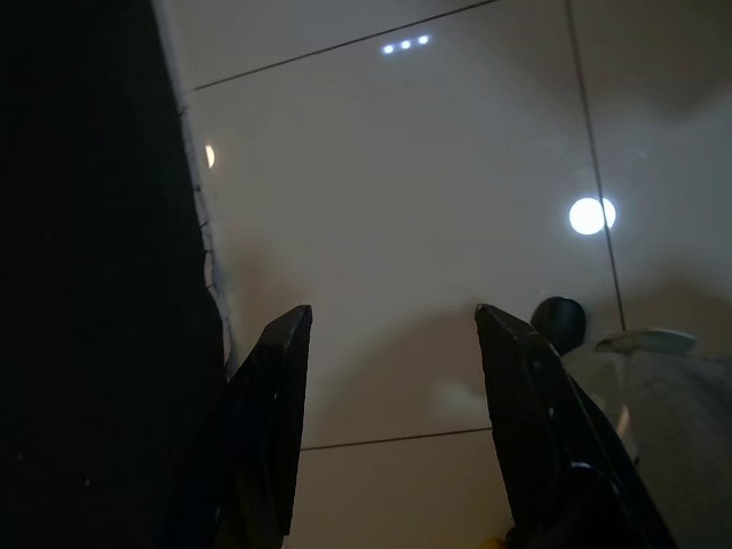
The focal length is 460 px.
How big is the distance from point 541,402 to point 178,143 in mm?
602

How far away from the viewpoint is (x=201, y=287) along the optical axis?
0.565 meters

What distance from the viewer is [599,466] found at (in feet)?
0.215

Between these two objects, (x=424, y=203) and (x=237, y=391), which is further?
(x=424, y=203)

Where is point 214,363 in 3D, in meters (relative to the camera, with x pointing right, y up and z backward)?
(-0.189, -0.110, -0.553)

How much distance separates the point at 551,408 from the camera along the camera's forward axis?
0.073m

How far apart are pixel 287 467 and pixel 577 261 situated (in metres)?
0.527

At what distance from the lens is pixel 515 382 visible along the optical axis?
3.34 inches

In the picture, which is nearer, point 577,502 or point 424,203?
point 577,502

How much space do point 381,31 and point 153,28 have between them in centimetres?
28.6

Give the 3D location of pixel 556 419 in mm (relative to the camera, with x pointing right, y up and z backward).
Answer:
(30, -23, -71)

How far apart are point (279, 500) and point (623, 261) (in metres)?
0.551

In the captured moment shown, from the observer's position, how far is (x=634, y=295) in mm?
527

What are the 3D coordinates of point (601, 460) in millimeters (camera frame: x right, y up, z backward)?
(35, -28, -67)

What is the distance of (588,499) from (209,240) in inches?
22.32

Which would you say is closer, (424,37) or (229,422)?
(229,422)

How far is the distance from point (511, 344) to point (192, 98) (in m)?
0.596

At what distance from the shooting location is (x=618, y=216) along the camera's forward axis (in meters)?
0.525

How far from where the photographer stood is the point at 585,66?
0.515 m

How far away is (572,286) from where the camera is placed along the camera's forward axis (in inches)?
21.26

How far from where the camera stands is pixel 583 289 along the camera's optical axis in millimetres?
538
